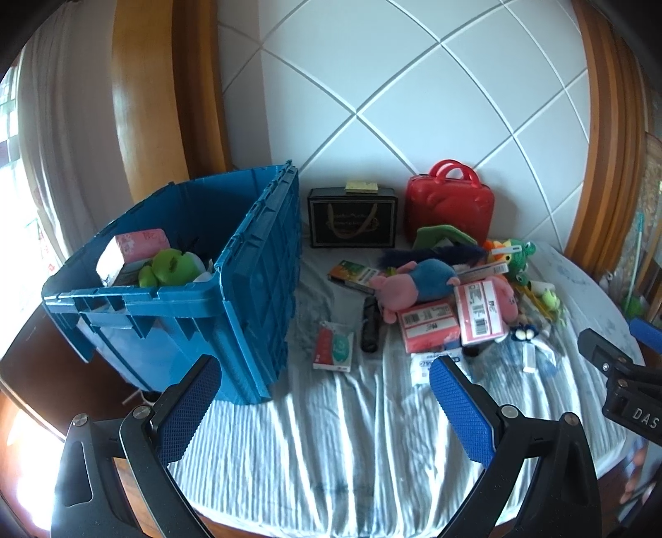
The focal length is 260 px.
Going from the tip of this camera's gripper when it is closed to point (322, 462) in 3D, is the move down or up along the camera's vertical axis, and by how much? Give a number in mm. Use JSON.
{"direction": "down", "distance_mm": 241}

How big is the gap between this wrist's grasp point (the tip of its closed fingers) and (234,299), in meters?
0.13

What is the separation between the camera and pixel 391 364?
46.2cm

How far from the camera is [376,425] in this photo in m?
0.37

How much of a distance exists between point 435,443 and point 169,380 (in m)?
0.47

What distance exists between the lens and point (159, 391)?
41.7 cm

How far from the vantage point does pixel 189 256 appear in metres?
0.36

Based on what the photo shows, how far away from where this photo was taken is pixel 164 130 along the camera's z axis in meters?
0.59

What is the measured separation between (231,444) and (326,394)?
0.636 feet

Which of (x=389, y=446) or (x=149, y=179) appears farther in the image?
(x=149, y=179)

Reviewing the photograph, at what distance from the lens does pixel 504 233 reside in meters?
0.87

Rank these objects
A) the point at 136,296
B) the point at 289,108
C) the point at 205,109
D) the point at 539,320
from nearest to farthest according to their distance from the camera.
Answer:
1. the point at 136,296
2. the point at 539,320
3. the point at 205,109
4. the point at 289,108

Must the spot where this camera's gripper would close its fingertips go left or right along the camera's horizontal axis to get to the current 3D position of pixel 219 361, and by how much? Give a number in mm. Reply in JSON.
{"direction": "left", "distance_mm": 138}

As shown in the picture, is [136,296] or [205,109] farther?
[205,109]

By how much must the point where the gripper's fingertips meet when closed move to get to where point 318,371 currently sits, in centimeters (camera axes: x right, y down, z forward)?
(-1.4, 13.4, 33.5)

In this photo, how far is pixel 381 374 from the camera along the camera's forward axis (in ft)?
1.46

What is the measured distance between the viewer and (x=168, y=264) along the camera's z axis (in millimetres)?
326

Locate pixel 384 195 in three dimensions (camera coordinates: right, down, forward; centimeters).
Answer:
(17.7, -26.7, 73.0)

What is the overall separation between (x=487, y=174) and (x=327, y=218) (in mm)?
626

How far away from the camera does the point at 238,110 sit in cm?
68.8

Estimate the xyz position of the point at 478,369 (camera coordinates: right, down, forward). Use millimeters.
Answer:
(307, 174, 428)

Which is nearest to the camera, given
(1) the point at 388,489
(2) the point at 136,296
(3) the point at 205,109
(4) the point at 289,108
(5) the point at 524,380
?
(2) the point at 136,296

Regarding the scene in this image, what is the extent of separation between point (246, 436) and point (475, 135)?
41.78 inches

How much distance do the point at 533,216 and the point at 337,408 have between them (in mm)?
1084

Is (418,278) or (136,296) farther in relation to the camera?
(418,278)

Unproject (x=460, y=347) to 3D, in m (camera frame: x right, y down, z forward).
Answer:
(0.274, 0.130, 0.457)

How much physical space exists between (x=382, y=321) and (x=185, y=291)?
429 millimetres
